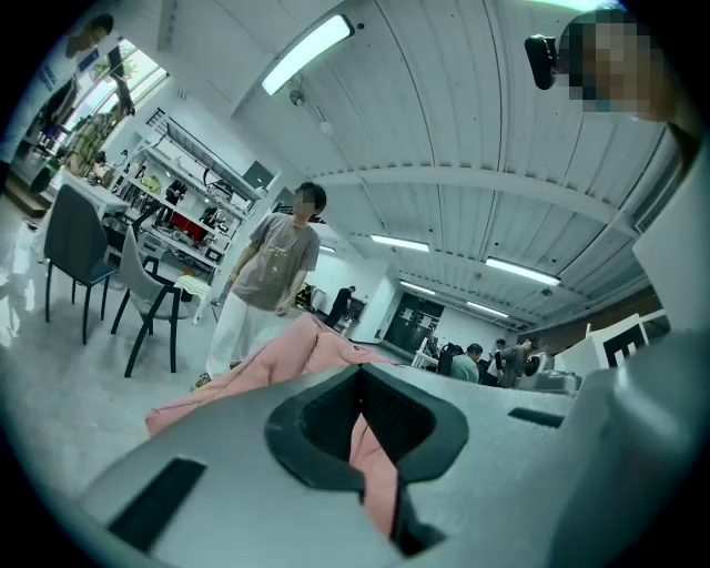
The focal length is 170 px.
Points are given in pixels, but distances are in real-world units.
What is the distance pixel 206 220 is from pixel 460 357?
3882 millimetres

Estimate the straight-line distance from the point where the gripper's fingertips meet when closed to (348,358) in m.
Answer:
0.592

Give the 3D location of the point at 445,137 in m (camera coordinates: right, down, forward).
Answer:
(0.862, -1.413, 1.215)

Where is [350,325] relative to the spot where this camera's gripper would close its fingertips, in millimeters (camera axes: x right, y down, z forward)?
(-185, 1122, 4337)

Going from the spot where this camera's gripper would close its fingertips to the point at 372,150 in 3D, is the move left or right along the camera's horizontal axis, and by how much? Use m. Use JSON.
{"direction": "right", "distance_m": 0.188}

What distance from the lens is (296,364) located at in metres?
0.579

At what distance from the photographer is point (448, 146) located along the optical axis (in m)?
1.297

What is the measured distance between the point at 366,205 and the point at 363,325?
2.930m

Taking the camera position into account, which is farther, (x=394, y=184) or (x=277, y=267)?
(x=394, y=184)

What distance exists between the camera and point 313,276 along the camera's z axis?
5108 millimetres

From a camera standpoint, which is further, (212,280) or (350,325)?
(350,325)

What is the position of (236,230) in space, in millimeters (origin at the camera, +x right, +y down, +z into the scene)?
(-1961, -854, 2355)

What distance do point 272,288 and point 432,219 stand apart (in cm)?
254.3

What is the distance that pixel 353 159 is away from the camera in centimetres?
206.5

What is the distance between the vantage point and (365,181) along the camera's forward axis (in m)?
2.203

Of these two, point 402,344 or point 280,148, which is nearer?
point 280,148

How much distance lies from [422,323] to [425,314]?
27.6 cm

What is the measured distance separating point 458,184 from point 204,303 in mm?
2998

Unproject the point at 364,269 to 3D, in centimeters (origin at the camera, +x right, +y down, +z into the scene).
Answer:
(21.8, -36.6, 462.8)

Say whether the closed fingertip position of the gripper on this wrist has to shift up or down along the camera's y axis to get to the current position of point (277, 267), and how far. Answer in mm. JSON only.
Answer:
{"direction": "up", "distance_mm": 145}

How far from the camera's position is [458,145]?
1.229 metres

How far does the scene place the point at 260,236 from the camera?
3.330 ft

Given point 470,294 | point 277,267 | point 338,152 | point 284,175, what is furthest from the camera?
point 470,294

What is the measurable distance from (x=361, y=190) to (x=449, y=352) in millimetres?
2812

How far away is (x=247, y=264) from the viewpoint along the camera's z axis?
988 mm

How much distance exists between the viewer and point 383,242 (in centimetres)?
315.1

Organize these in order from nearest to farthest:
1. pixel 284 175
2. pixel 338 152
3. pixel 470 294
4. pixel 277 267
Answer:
1. pixel 277 267
2. pixel 338 152
3. pixel 284 175
4. pixel 470 294
